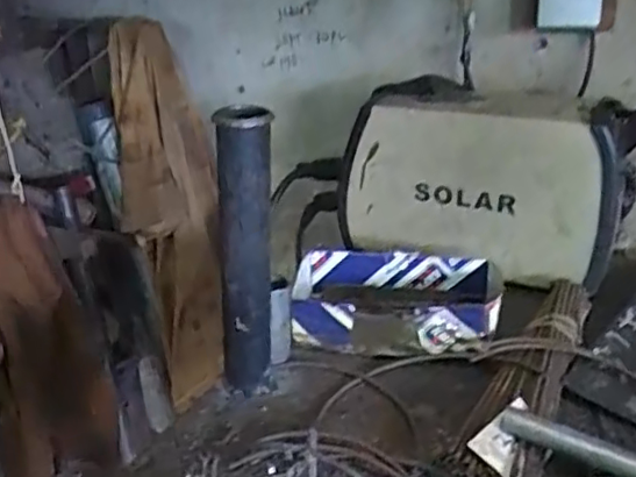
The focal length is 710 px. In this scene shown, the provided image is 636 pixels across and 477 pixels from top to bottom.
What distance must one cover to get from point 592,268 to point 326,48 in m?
0.53

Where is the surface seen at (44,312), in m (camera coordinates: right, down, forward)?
(-0.413, 0.112, 1.054)

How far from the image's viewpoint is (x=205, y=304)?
4.560 ft

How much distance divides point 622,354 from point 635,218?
0.31m

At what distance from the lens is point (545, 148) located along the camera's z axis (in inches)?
32.37

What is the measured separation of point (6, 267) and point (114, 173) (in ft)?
0.83

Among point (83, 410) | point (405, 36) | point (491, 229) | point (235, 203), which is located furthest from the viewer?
point (83, 410)

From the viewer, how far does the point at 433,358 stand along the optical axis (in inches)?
30.87

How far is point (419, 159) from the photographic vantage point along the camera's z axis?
35.71 inches

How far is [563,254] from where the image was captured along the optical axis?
86.7 centimetres

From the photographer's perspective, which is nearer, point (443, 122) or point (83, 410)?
point (443, 122)

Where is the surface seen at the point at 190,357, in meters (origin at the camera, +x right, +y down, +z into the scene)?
(-0.271, 0.252, 1.490)

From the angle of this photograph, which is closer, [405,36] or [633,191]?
[633,191]

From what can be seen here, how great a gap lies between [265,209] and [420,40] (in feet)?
1.73

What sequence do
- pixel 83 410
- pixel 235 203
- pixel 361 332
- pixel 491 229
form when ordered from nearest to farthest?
pixel 235 203
pixel 361 332
pixel 491 229
pixel 83 410

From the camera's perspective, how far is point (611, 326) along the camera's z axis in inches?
31.98

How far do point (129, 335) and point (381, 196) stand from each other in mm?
886

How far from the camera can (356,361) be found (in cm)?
80.8

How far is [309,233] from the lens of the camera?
3.765 ft

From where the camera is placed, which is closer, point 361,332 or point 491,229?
point 361,332

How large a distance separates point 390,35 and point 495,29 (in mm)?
169

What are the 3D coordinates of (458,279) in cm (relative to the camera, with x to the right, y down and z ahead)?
(17.1, 5.0, 87.4)

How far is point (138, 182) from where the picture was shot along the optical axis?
1121 millimetres
